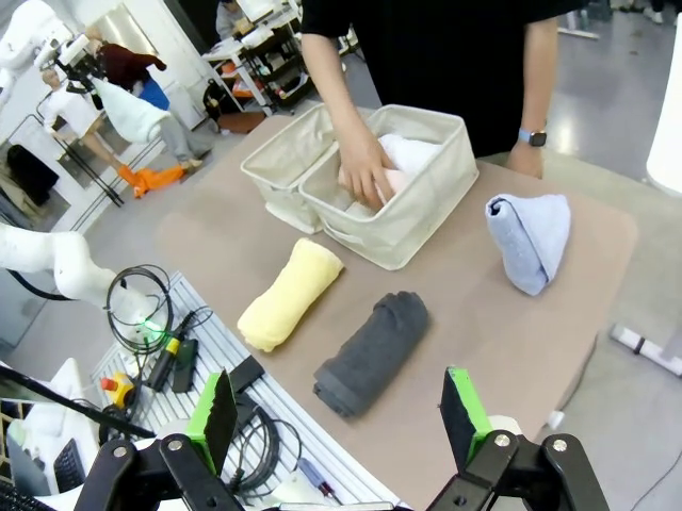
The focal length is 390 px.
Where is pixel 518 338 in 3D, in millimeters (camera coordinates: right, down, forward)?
(261, 110, 526)

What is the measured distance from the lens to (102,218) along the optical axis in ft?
12.491

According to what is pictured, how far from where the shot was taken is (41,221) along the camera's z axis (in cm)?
331.9

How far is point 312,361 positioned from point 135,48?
163.71 inches

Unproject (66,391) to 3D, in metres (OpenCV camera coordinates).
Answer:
(-0.910, 0.422, 1.002)

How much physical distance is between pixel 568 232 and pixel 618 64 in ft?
8.618

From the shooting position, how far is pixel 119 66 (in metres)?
2.370

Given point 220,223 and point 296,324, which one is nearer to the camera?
point 296,324

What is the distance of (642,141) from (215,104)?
369.3cm

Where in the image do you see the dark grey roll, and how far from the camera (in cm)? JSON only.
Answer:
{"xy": [372, 352], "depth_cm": 53.6}

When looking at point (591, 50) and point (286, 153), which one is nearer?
point (286, 153)

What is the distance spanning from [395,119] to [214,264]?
0.545 m

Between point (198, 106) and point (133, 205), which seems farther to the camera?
point (198, 106)

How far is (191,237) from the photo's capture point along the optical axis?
3.406 ft

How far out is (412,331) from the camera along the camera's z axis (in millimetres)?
553

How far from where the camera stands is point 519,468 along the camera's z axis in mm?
94

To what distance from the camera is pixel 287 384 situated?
0.640 meters

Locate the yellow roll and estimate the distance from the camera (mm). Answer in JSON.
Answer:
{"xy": [290, 293], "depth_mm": 669}

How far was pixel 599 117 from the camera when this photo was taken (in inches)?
72.52
